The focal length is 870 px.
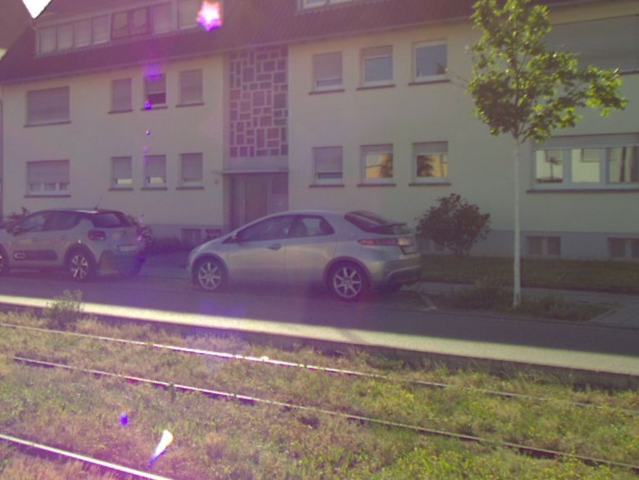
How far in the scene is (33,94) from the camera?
102ft

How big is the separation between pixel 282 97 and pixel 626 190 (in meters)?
9.81

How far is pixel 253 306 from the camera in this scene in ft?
46.0

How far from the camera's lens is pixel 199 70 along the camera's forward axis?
2732 cm

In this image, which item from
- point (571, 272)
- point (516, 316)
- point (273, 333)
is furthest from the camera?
point (571, 272)

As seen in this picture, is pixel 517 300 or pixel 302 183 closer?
pixel 517 300

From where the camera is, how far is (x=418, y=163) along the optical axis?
953 inches

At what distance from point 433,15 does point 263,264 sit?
10.9m

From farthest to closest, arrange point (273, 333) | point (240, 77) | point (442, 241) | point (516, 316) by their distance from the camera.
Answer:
point (240, 77) > point (442, 241) > point (516, 316) > point (273, 333)

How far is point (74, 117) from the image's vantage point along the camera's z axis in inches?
1183

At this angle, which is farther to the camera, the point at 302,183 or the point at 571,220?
the point at 302,183

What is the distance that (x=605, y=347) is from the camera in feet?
33.8

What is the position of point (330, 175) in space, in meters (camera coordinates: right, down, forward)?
(0.24, -1.80, 25.46)

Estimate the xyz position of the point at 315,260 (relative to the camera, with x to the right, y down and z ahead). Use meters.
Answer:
(-0.10, 0.31, 14.36)

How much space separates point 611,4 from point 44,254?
14.1 meters

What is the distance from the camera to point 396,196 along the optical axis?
2434 cm

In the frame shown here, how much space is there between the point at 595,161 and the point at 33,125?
18.9 meters

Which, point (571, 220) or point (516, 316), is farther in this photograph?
point (571, 220)

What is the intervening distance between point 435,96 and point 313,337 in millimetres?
14533

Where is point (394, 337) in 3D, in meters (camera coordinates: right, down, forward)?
(0.82, 1.09, 10.55)

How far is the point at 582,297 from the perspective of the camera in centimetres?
1530

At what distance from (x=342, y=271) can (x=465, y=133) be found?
10199mm

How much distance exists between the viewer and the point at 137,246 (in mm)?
17748
